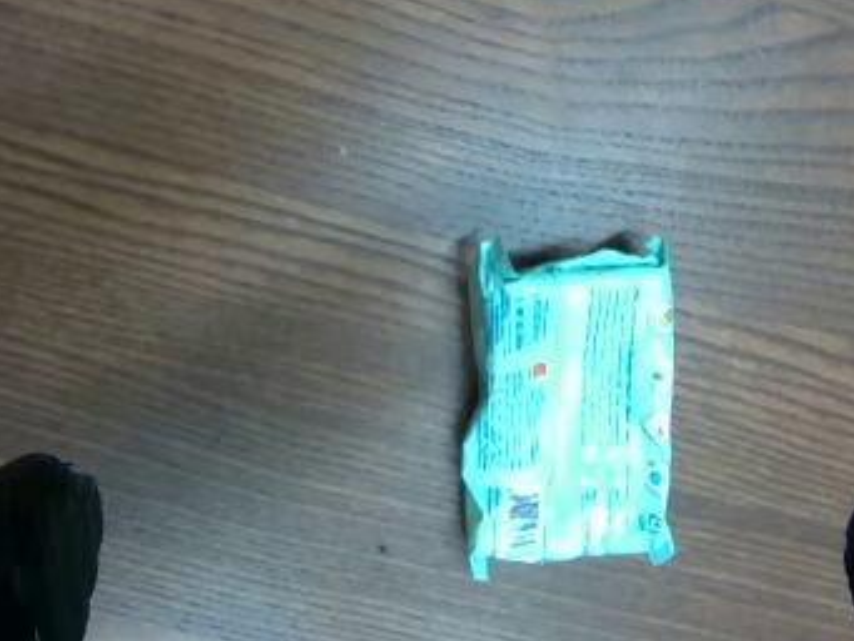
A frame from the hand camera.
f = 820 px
The side offset from the fingertips to the teal snack packet works out to 0.04 m to the right.
The teal snack packet lies ahead of the gripper tips, along the gripper axis, by 0.15 m.
